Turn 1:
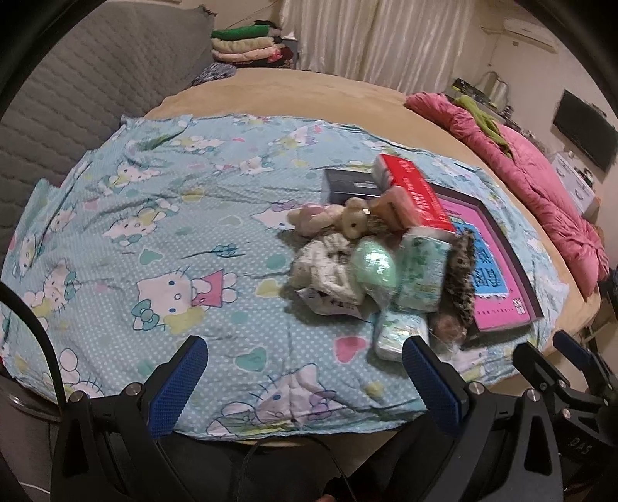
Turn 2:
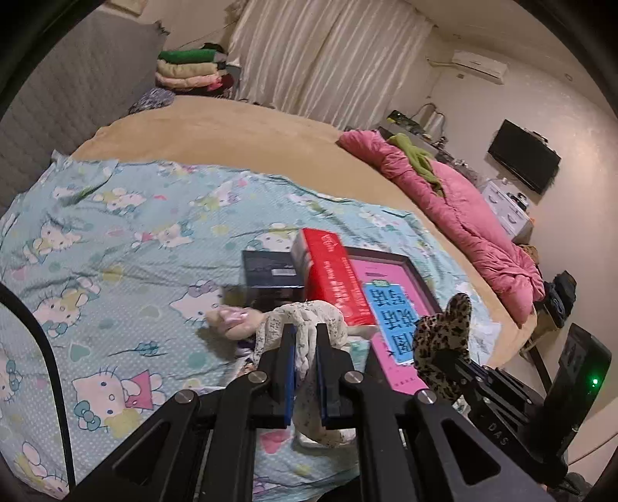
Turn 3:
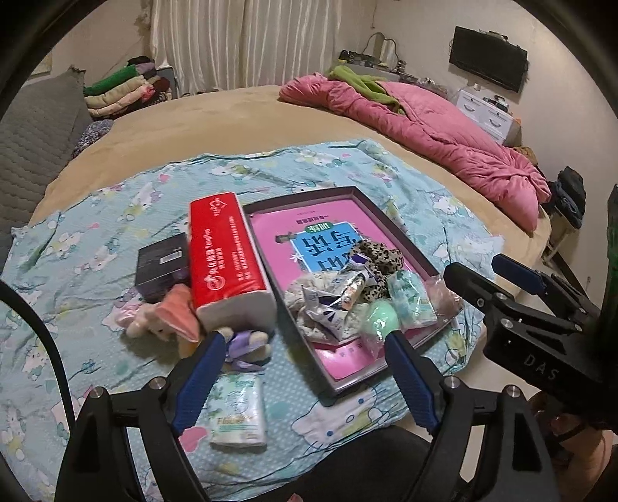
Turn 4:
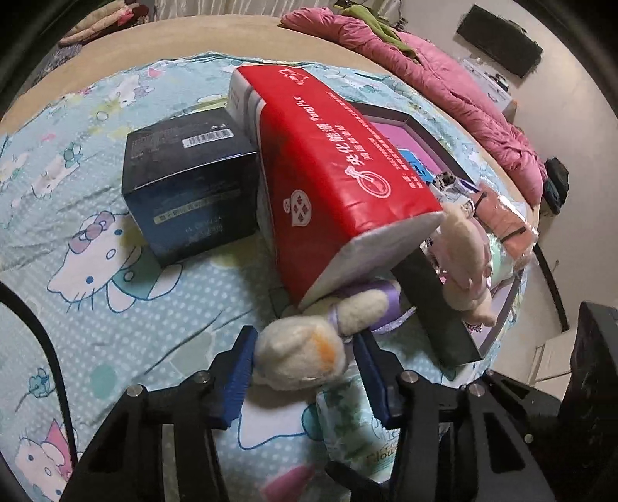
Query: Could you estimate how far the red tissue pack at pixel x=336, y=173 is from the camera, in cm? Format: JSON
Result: {"value_cm": 9.0}
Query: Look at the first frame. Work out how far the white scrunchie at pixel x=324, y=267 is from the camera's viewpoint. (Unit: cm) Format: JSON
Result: {"value_cm": 22.1}
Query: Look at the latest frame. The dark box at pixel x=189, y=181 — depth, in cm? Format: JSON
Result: {"value_cm": 10.4}
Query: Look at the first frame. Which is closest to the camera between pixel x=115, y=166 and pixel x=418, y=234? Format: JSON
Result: {"value": "pixel x=418, y=234"}
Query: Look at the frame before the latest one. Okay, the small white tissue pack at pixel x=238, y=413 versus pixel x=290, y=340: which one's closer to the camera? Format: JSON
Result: {"value": "small white tissue pack at pixel x=238, y=413"}
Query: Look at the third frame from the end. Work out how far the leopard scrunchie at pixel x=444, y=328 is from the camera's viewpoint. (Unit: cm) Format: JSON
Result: {"value_cm": 17.6}
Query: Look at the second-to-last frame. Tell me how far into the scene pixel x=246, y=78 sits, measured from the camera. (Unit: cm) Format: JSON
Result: {"value_cm": 199.1}
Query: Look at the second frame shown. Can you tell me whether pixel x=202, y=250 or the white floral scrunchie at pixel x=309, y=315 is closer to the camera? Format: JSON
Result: {"value": "white floral scrunchie at pixel x=309, y=315"}
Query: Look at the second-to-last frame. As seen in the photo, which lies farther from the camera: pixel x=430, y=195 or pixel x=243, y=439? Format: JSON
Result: {"value": "pixel x=430, y=195"}
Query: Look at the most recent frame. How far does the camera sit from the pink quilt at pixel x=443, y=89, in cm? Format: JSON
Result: {"value_cm": 52.0}
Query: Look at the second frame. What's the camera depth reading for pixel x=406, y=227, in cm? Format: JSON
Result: {"value_cm": 73.4}
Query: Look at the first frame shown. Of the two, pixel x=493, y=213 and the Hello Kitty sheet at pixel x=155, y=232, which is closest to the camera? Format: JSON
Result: {"value": "Hello Kitty sheet at pixel x=155, y=232"}
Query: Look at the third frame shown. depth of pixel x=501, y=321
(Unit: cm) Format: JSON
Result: {"value_cm": 7.9}
